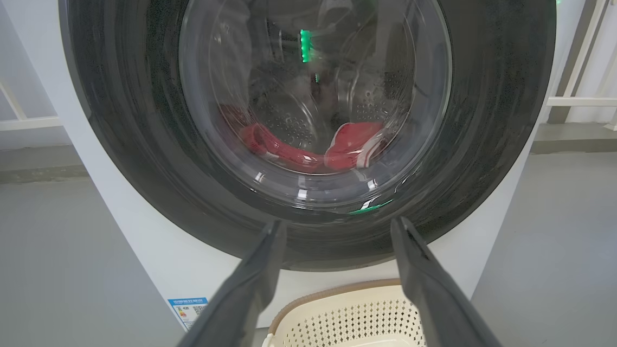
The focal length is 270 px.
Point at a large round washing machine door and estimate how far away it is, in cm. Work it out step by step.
Pixel: (487, 152)
Opposite edges: (92, 130), (532, 130)
Size in pixels = 532 - 92 = 440 px
Real size ≈ 45.0 cm
Depth = focal length · real size / size in pixels = 270 · 45.0 / 440 = 27.6 cm
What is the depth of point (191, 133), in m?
0.288
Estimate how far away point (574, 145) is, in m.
1.124
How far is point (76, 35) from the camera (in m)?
0.205
